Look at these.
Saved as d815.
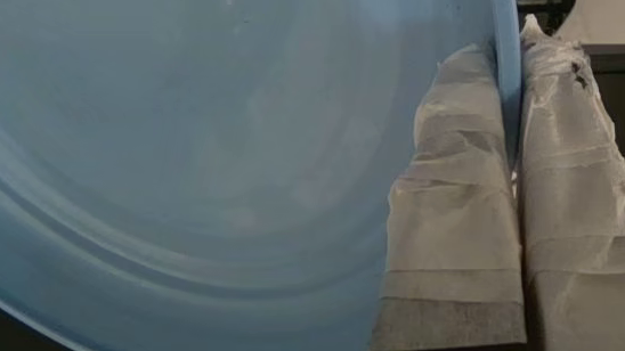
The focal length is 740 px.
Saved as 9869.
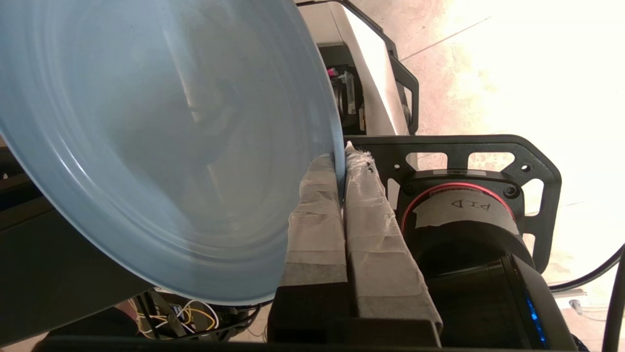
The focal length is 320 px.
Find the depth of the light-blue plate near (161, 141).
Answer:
Roughly 7.9 in from the viewpoint.
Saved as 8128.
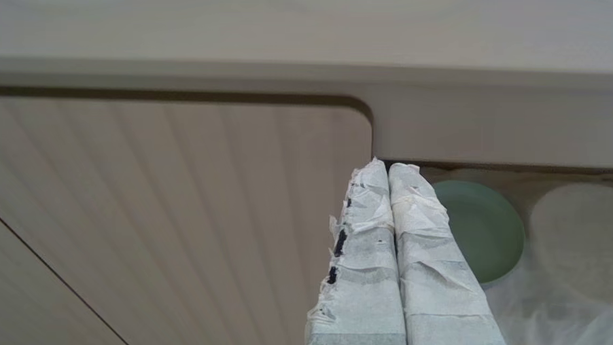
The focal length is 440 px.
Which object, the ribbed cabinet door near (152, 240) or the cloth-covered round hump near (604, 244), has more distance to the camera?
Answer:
The cloth-covered round hump, it's more distant.
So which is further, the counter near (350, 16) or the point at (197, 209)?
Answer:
That's the point at (197, 209).
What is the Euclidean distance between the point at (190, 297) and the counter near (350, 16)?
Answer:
That's roughly 16.3 in.
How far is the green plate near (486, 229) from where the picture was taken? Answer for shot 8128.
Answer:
I'd say 27.5 in.
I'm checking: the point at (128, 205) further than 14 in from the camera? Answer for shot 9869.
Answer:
No
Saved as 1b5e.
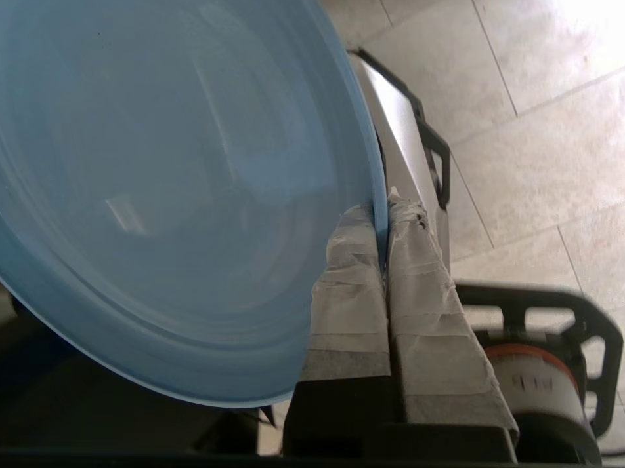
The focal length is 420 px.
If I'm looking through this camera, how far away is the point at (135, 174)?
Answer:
7.5 in.
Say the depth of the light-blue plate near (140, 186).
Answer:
Depth: 7.6 in.
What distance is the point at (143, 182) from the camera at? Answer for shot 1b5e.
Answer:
The depth is 7.6 in.
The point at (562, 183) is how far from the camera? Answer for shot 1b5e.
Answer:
The camera is 40.6 in from the point at (562, 183).
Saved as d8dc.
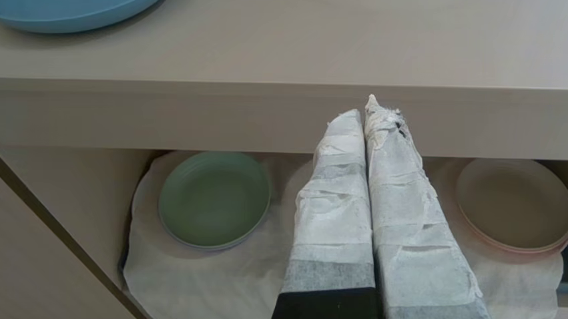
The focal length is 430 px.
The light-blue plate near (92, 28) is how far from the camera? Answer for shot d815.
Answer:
8.4 in.
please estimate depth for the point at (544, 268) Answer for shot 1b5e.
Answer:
The depth is 45.5 in.
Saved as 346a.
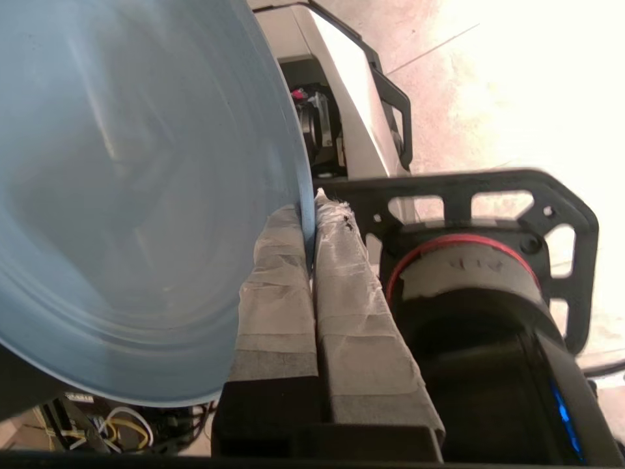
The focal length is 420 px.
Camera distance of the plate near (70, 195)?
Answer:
Somewhere near 7.5 in.
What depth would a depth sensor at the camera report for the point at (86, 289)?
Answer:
The depth is 8.0 in.
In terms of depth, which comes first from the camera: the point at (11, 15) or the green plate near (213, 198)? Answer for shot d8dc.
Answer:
The point at (11, 15) is nearer.
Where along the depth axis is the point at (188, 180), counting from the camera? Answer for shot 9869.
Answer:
Somewhere near 8.3 in.
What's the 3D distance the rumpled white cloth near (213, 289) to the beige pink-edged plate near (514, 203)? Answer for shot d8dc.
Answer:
About 20.7 in apart.
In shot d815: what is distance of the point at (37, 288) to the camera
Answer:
Roughly 8.8 in.
